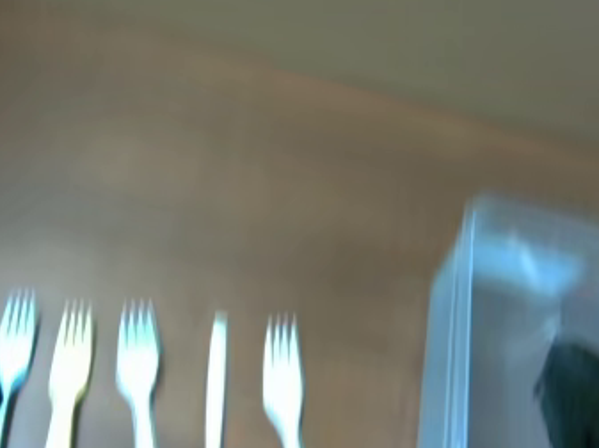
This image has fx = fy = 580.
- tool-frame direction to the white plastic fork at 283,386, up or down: down
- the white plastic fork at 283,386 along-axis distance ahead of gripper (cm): 23.2
